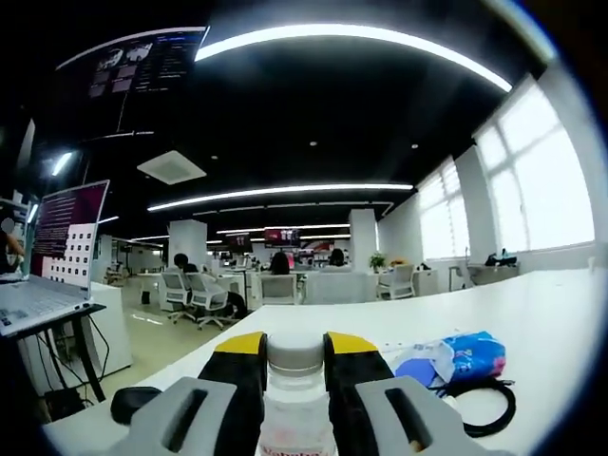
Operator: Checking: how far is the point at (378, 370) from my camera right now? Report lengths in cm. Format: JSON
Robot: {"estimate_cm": 6.2}
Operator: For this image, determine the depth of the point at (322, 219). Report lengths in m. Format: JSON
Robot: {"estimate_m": 5.674}
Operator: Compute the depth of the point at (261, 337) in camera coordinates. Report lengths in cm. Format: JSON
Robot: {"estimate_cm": 9.5}
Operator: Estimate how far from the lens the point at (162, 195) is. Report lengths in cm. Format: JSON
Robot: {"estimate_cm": 418.3}
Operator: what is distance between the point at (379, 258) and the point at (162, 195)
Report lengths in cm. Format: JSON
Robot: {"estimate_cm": 527.1}
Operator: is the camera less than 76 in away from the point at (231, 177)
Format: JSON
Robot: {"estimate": false}
